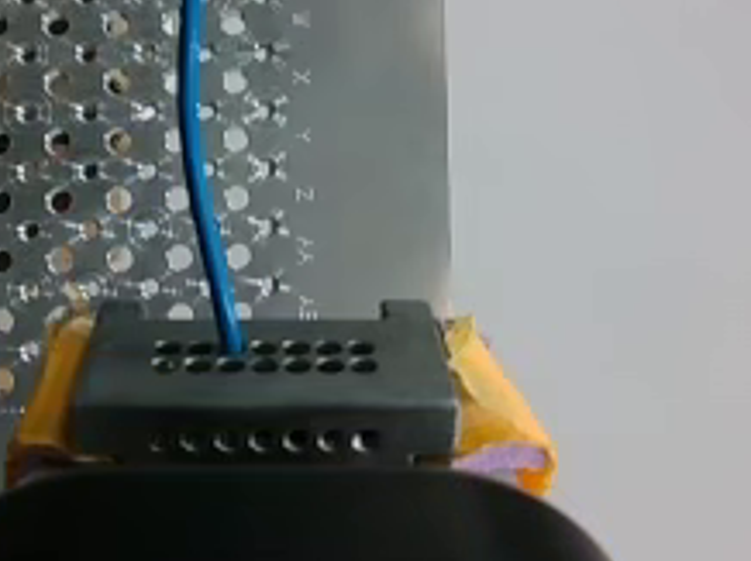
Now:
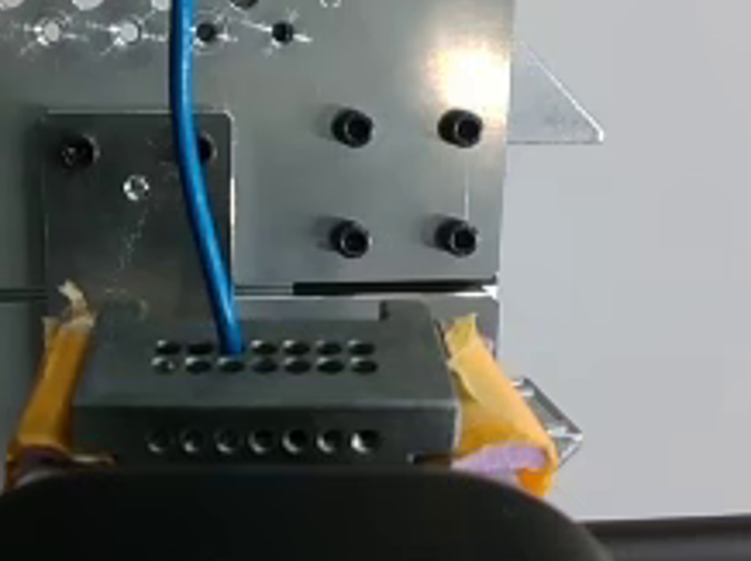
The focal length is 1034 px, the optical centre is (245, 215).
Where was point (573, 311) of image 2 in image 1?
out of view
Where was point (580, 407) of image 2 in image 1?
out of view
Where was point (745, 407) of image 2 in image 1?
out of view
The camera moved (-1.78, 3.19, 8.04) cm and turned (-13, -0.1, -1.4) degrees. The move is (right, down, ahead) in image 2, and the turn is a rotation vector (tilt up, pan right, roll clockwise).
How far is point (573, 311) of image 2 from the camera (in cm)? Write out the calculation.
Match in image 1: out of view, so can't triangulate
Estimated depth ≈ 32.5 cm
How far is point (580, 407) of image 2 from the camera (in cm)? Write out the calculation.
Match in image 1: out of view, so can't triangulate
Estimated depth ≈ 33.8 cm
